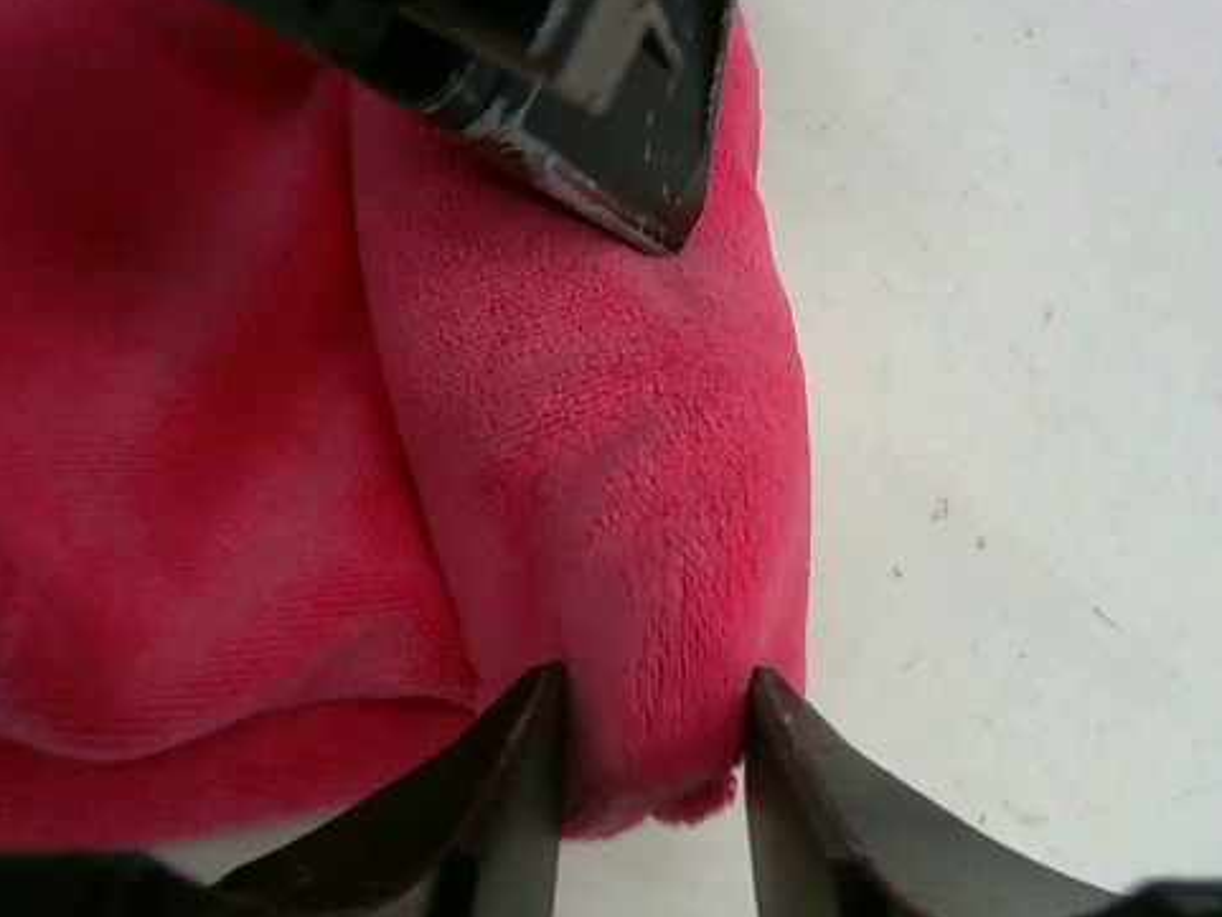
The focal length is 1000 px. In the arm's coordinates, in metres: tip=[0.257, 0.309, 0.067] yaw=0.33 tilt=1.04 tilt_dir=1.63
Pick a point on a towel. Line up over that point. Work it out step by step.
Towel: pixel (255, 430)
Going straight down, the gripper lands at: (653, 692)
Gap right in the image ≈ -0.056 m
Gap up in the image ≈ 0.043 m
Image right, in the arm's axes = (cos(yaw), sin(yaw)) = (cos(0.33), sin(0.33)) = (0.946, 0.324)
Image up, in the arm's axes = (-sin(yaw), cos(yaw)) = (-0.324, 0.946)
Move = gap right × image right + gap up × image up = -0.056 × (0.946, 0.324) + 0.043 × (-0.324, 0.946) = (-0.067, 0.023) m
Goal = tip + move = (0.257, 0.309) + (-0.067, 0.023) = (0.190, 0.332) m
Distance to move = √((-0.067)² + 0.023²) = 0.071 m
Lined up to begin with (within 0.02 m)? 0.071 ≥ 0.02, so no
